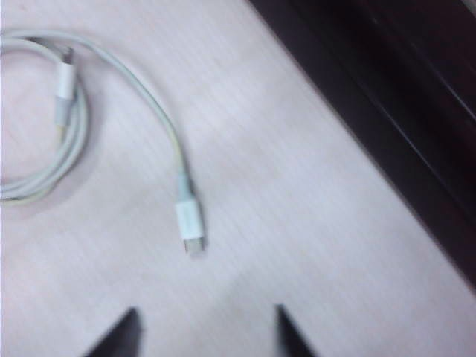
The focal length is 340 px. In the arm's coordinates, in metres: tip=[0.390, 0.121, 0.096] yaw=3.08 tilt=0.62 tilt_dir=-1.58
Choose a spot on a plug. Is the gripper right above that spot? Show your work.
Plug: at (189, 222)
Going straight down, the gripper lands at: (229, 269)
Gap right in the image ≈ -0.018 m
Gap up in the image ≈ 0.021 m
Image right, in the arm's axes = (cos(yaw), sin(yaw)) = (cos(3.08), sin(3.08)) = (-0.998, 0.062)
Image up, in the arm's axes = (-sin(yaw), cos(yaw)) = (-0.062, -0.998)
Move = gap right * image right + gap up * image up = -0.018 * (-0.998, 0.062) + 0.021 * (-0.062, -0.998) = (0.017, -0.022) m
Target = tip + move = (0.390, 0.121) + (0.017, -0.022) = (0.407, 0.099) m
Distance to move = sqrt(0.017^2 + (-0.022)^2) = 0.028 m
Lined up (within 0.02 m)? 0.028 >= 0.02, so no
